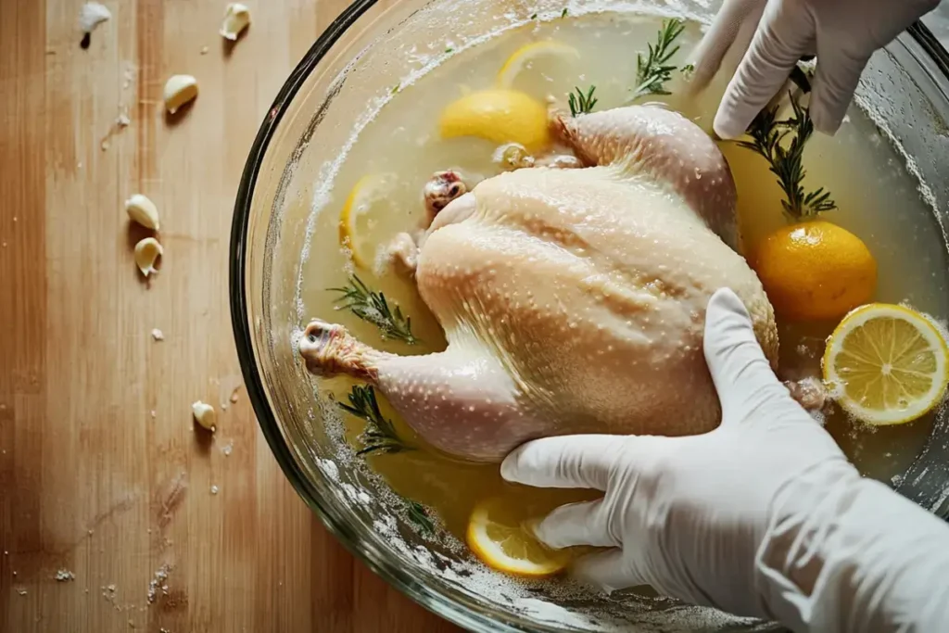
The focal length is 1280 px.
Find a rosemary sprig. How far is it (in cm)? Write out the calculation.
Pixel: (788, 158)
Endpoints: (768, 107), (811, 216)
Size in pixels = √((811 - 768)² + (216 - 107)²) = 117 px
Physical size ≈ 6.9 cm
Depth = focal length × physical size / size in pixels = 1280 × 6.9 / 117 = 75.5 cm
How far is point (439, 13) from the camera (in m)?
0.78
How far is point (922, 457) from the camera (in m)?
0.76
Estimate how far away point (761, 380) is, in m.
0.67
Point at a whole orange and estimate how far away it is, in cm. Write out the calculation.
Pixel: (816, 271)
Endpoints: (752, 262), (876, 279)
Size in pixels = √((876 - 752)² + (279 - 262)²) = 125 px
Physical size ≈ 7.2 cm
Depth = focal length × physical size / size in pixels = 1280 × 7.2 / 125 = 73.7 cm
